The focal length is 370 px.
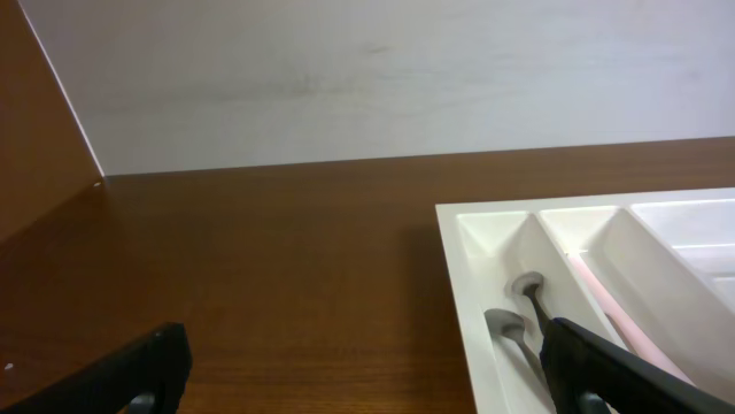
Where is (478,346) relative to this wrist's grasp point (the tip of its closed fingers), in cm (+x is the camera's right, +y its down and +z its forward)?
(7.0, 5.4, 13.8)

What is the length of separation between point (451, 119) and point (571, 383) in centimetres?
53.7

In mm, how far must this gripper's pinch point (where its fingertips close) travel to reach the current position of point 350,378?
203

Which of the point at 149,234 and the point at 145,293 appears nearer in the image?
the point at 145,293

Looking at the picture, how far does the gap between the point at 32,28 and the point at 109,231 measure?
0.35m

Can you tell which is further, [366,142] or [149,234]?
[366,142]

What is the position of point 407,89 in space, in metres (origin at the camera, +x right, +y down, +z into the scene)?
(0.058, -0.180, 0.566)

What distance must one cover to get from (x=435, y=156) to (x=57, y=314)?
0.52 meters

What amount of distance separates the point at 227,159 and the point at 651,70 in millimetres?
666

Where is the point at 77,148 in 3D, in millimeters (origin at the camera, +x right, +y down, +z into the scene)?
(-490, -99, 621)

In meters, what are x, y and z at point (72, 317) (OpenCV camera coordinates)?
(-0.287, 0.107, 0.358)

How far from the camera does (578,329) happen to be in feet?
0.27

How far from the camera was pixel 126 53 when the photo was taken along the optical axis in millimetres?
569

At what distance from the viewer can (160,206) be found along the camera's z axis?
1.791 ft

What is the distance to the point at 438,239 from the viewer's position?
413 millimetres

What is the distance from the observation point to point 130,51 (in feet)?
1.86

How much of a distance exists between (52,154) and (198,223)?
30.1 centimetres

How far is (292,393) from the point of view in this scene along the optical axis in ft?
0.88

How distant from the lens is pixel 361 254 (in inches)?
15.80

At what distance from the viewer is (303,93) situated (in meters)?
0.58

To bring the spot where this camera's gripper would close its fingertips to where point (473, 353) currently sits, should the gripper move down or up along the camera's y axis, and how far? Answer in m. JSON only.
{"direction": "down", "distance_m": 0.056}

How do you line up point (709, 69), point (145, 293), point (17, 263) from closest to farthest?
point (145, 293) < point (17, 263) < point (709, 69)

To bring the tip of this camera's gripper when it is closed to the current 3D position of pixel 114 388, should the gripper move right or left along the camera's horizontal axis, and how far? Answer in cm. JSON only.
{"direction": "left", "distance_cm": 4.6}

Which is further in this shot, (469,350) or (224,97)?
(224,97)

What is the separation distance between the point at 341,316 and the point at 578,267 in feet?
0.73

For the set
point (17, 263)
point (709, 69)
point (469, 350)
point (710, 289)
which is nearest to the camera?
point (469, 350)

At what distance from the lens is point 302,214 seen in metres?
0.49
